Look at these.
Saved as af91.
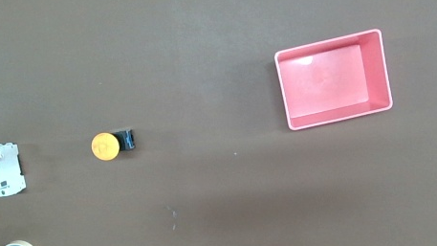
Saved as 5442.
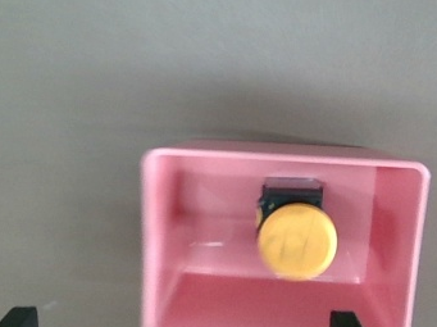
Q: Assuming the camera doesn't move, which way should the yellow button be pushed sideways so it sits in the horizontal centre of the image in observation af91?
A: right
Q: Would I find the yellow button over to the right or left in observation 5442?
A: right
